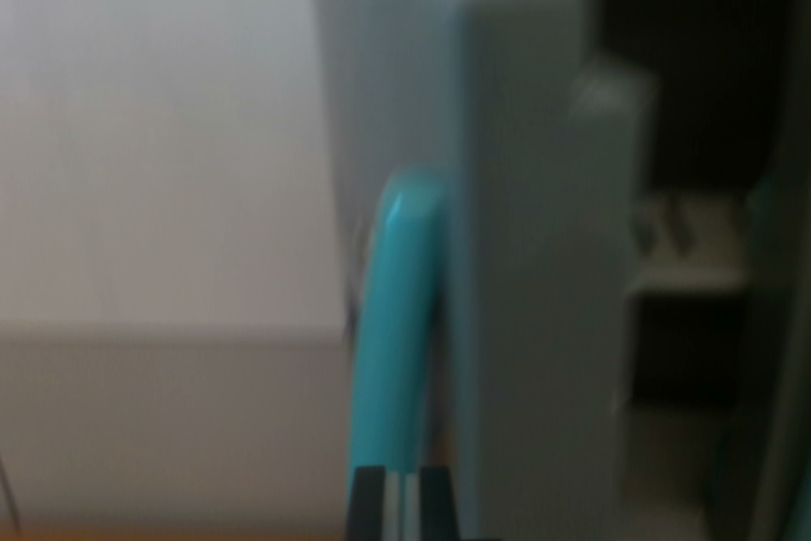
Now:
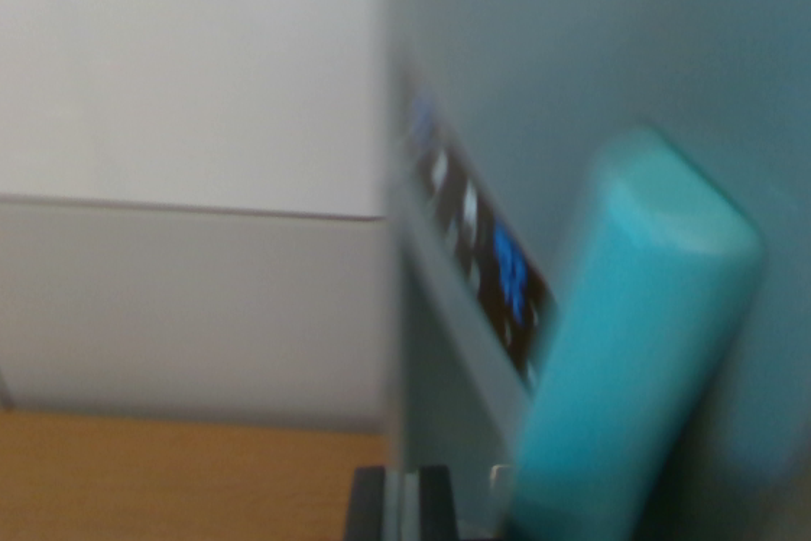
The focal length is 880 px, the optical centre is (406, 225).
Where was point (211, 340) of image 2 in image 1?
[191, 506]
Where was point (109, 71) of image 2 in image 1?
[111, 277]
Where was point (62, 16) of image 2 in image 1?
[78, 238]
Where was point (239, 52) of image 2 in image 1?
[211, 255]
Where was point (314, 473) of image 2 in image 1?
out of view
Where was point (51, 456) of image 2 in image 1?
out of view
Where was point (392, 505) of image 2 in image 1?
on the gripper
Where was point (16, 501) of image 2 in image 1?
out of view
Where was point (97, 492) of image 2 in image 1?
out of view
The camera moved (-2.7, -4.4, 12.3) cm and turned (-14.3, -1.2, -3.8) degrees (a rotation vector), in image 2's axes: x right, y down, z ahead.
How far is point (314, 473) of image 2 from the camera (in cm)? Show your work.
In image 1: out of view, so can't triangulate
Depth ≈ 53.8 cm
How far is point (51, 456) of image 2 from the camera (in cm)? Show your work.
In image 1: out of view, so can't triangulate
Depth ≈ 54.2 cm
